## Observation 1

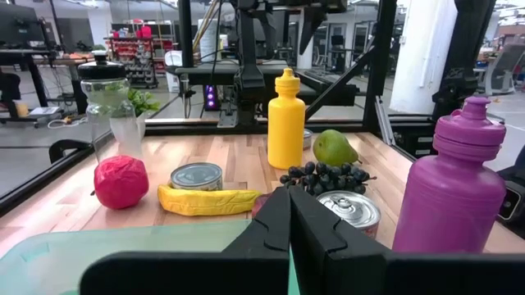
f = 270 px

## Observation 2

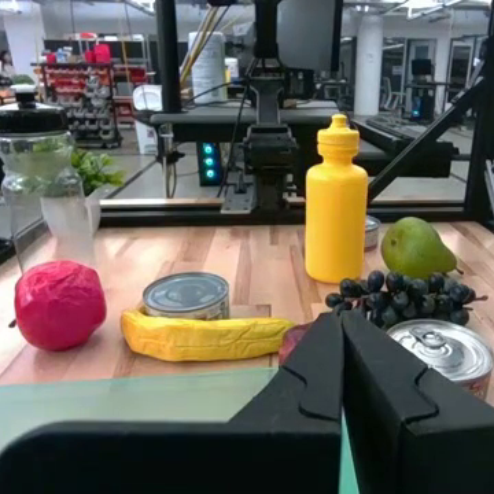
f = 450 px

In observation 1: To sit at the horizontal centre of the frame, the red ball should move right.
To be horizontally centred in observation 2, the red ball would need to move right.
